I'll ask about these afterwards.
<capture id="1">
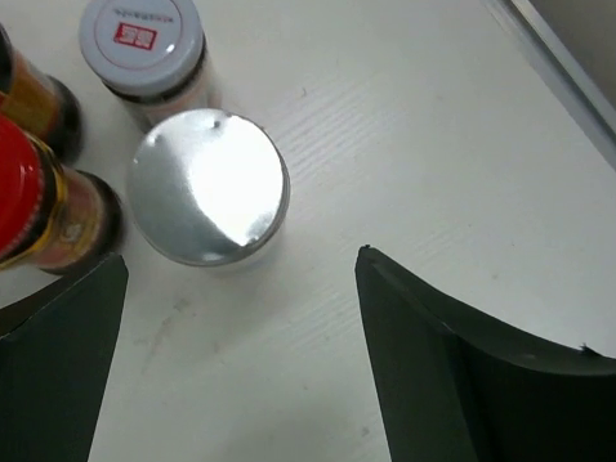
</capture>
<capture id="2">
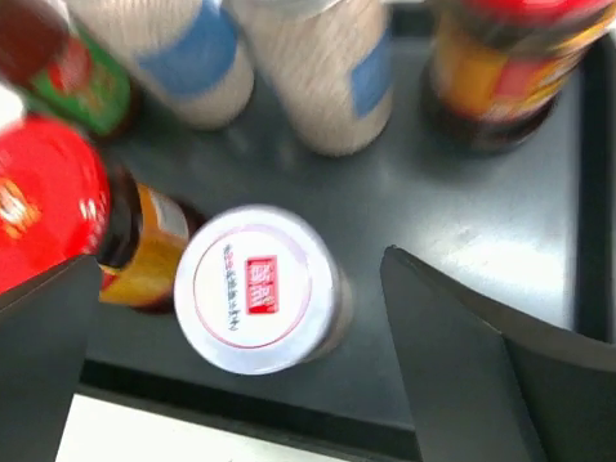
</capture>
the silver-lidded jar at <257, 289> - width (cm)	6.2
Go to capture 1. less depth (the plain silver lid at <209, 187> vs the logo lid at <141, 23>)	plain silver lid
